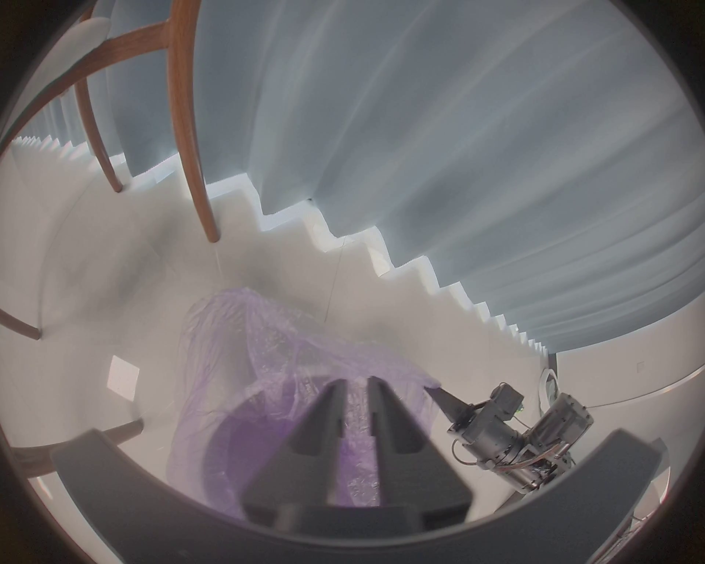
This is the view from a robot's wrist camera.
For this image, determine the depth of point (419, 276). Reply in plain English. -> It's roughly 669 millimeters from the lens.
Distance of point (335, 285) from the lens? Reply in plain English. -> That's 507 millimeters.
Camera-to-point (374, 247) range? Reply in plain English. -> 617 millimeters from the camera.
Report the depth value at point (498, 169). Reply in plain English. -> Close to 292 millimeters.
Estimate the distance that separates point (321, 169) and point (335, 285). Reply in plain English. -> Roughly 289 millimeters.
